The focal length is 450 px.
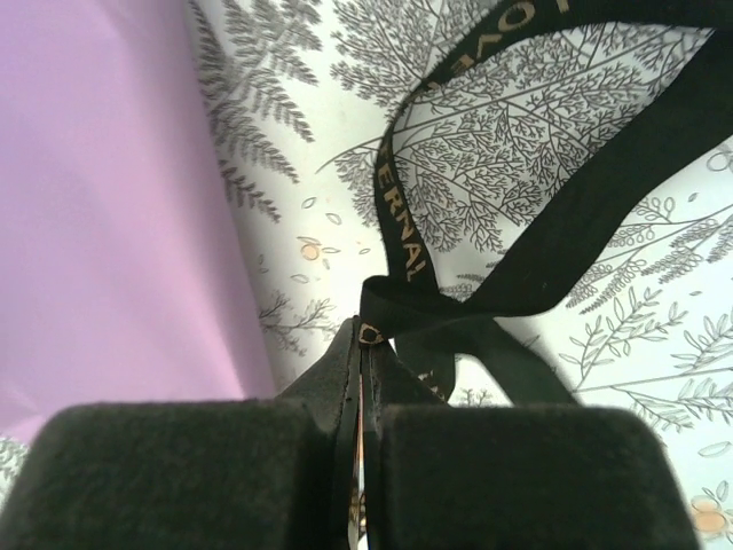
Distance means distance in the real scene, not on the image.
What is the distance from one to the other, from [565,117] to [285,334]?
14.8 centimetres

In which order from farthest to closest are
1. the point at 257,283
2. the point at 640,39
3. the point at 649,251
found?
the point at 257,283, the point at 649,251, the point at 640,39

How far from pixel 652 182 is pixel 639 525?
14.8cm

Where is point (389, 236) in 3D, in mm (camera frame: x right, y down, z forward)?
(8, -15, 179)

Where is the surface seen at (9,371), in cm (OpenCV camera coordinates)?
(-22.5, 6.2, 27.9)

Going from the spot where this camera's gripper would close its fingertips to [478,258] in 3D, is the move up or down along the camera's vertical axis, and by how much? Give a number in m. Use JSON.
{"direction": "up", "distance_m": 0.025}

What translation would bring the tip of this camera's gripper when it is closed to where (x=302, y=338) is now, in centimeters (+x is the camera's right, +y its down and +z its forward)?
(-2.9, 1.2, 6.4)

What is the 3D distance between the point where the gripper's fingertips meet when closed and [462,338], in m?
0.054

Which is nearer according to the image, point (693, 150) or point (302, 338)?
point (693, 150)

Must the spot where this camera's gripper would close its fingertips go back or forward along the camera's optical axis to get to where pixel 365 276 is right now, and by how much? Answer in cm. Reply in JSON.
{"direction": "forward", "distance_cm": 4.3}

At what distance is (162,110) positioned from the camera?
0.182 meters

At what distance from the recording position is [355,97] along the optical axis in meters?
0.165

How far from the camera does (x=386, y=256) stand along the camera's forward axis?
183mm

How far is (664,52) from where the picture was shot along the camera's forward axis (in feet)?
0.442

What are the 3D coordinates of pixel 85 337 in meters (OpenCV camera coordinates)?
(-0.163, 0.037, 0.257)

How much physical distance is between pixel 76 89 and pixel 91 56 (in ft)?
0.066

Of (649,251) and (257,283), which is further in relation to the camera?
(257,283)

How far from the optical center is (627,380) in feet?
0.581

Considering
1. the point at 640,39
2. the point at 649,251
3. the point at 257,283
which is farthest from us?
the point at 257,283

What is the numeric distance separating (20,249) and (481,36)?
261 mm

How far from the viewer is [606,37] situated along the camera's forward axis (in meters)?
0.137

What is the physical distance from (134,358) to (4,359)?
97mm

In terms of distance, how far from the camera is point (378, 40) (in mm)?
156

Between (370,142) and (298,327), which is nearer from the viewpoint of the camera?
(370,142)

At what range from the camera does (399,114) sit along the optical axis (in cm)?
16.2

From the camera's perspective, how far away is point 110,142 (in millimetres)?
202

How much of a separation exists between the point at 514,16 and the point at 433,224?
0.241 ft
